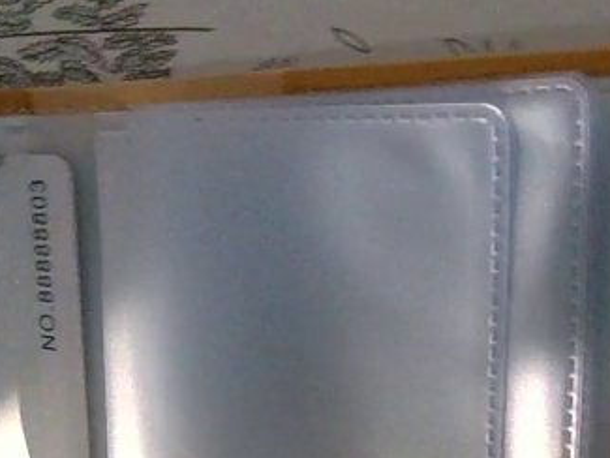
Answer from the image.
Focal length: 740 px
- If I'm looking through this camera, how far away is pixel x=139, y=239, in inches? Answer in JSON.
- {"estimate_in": 4.0}
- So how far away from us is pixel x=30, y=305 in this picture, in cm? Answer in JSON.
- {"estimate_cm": 11.1}
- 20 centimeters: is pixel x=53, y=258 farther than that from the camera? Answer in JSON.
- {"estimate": false}
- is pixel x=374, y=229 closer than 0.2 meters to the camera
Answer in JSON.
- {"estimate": true}
